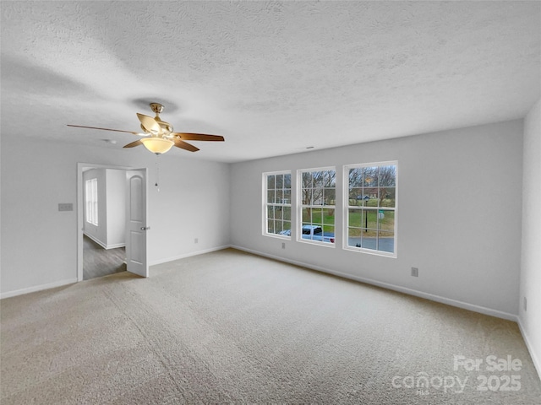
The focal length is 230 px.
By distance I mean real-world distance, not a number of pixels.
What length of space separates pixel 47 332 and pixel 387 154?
4.99 m

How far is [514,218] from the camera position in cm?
270

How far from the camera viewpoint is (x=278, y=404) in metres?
1.65

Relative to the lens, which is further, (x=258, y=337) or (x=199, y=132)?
(x=199, y=132)

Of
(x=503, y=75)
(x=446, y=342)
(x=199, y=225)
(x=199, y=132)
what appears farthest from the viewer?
(x=199, y=225)

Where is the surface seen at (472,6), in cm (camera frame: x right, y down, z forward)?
(95, -92, 107)

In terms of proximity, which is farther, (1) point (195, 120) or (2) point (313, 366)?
(1) point (195, 120)

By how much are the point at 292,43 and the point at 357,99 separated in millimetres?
1038

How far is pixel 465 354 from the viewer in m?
2.16

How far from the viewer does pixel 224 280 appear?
3.99 meters

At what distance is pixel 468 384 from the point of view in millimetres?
1847

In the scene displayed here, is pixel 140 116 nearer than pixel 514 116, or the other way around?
pixel 140 116

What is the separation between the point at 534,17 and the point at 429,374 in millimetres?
2524

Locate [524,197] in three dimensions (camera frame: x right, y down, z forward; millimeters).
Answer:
(2865, -52, 2561)

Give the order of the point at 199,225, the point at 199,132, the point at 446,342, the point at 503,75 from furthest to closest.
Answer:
the point at 199,225 → the point at 199,132 → the point at 446,342 → the point at 503,75

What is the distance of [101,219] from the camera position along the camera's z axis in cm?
692

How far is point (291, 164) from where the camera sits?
16.4ft

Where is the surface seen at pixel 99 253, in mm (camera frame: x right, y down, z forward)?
(-4453, 1330, 5906)

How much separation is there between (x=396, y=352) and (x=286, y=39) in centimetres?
279

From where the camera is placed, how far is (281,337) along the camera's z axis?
7.97ft

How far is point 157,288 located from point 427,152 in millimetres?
4612

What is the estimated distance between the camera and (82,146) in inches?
159

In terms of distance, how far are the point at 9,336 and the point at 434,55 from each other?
4.62 m
